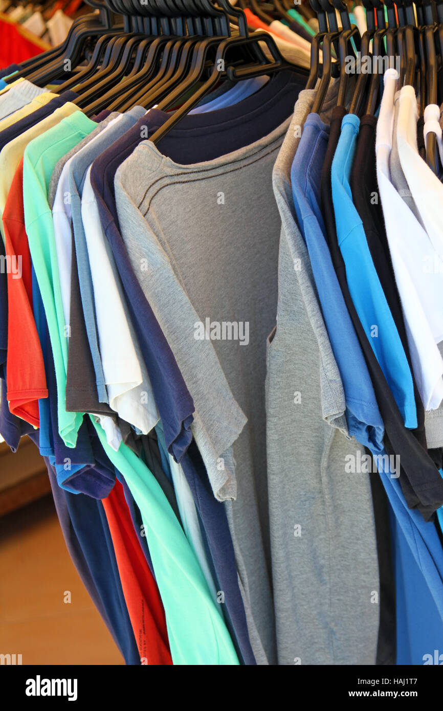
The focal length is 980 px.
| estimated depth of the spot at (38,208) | 1067mm. |
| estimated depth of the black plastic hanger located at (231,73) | 1219mm. |
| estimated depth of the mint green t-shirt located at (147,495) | 1114mm. |
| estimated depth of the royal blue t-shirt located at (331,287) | 1026mm. |
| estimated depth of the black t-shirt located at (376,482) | 1253mm. |
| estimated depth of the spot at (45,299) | 1073mm. |
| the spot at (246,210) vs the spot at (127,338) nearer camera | The spot at (127,338). |
